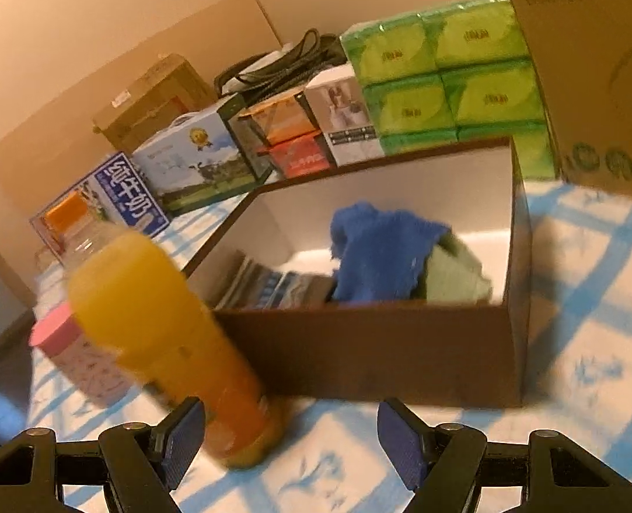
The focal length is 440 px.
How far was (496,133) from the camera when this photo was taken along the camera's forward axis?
53.4 centimetres

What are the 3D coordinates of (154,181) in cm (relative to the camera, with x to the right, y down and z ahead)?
(-39.2, -19.0, 101.0)

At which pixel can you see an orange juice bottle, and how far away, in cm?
(170, 330), 29.7 cm

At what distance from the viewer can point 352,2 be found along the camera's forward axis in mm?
1325

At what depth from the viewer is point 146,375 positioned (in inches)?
11.83

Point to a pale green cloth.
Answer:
(459, 275)

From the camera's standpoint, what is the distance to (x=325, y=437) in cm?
35.2

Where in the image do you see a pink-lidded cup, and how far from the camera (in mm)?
[77,354], 486 mm

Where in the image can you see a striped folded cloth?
(275, 287)

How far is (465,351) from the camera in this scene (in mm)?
271

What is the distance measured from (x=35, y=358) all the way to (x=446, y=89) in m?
0.91

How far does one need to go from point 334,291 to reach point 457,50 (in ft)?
1.14

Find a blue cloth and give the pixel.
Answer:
(380, 255)

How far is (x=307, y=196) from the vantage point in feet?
1.83

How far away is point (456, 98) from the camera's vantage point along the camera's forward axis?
539 mm

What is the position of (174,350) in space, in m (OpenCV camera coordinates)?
(-0.102, 0.067, 0.299)

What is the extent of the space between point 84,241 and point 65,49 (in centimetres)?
167.0

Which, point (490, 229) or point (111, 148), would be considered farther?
point (111, 148)

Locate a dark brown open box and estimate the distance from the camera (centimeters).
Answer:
(380, 359), 31.0 centimeters

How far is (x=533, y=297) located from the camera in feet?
1.24

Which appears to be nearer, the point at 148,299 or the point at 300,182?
the point at 148,299

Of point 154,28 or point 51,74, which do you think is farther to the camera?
point 154,28

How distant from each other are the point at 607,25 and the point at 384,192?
12.77 inches
